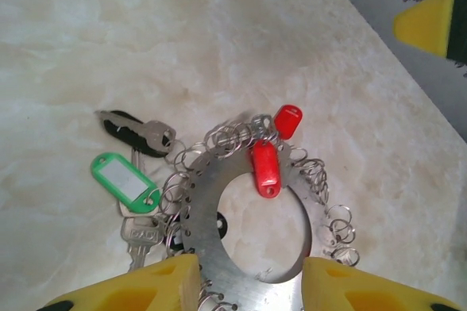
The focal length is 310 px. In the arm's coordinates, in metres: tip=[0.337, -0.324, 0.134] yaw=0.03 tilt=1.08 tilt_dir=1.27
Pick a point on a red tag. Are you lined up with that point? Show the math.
Red tag: pixel (288, 118)
Spot straight below the gripper: (145, 302)
Error right in the picture ≈ 0.099 m
Error up in the picture ≈ 0.160 m
Picture right, in the arm's axes = (cos(yaw), sin(yaw)) = (cos(0.03), sin(0.03)) = (1.000, 0.030)
Picture up, in the arm's axes = (-sin(yaw), cos(yaw)) = (-0.030, 1.000)
Move = error right × picture right + error up × picture up = 0.099 × (1.000, 0.030) + 0.160 × (-0.030, 1.000) = (0.094, 0.163) m
New position = tip + move = (0.337, -0.324) + (0.094, 0.163) = (0.431, -0.161) m
Length of the move = √(0.094² + 0.163²) = 0.188 m
Lined up (within 0.02 m)? 0.188 ≥ 0.02, so no
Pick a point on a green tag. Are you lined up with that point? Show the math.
Green tag: pixel (113, 170)
Spot straight below the gripper: (145, 302)
Error right in the picture ≈ -0.035 m
Error up in the picture ≈ 0.075 m
Picture right, in the arm's axes = (cos(yaw), sin(yaw)) = (cos(0.03), sin(0.03)) = (1.000, 0.030)
Picture up, in the arm's axes = (-sin(yaw), cos(yaw)) = (-0.030, 1.000)
Move = error right × picture right + error up × picture up = -0.035 × (1.000, 0.030) + 0.075 × (-0.030, 1.000) = (-0.037, 0.074) m
New position = tip + move = (0.337, -0.324) + (-0.037, 0.074) = (0.300, -0.250) m
Length of the move = √((-0.037)² + 0.074²) = 0.083 m
Lined up (within 0.02 m)? 0.083 ≥ 0.02, so no
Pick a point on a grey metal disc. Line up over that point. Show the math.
Grey metal disc: pixel (272, 301)
Spot straight below the gripper: (145, 302)
Error right in the picture ≈ 0.084 m
Error up in the picture ≈ 0.005 m
Picture right, in the arm's axes = (cos(yaw), sin(yaw)) = (cos(0.03), sin(0.03)) = (1.000, 0.030)
Picture up, in the arm's axes = (-sin(yaw), cos(yaw)) = (-0.030, 1.000)
Move = error right × picture right + error up × picture up = 0.084 × (1.000, 0.030) + 0.005 × (-0.030, 1.000) = (0.084, 0.008) m
New position = tip + move = (0.337, -0.324) + (0.084, 0.008) = (0.421, -0.316) m
Length of the move = √(0.084² + 0.008²) = 0.084 m
Lined up already (within 0.02 m)? 0.084 ≥ 0.02, so no
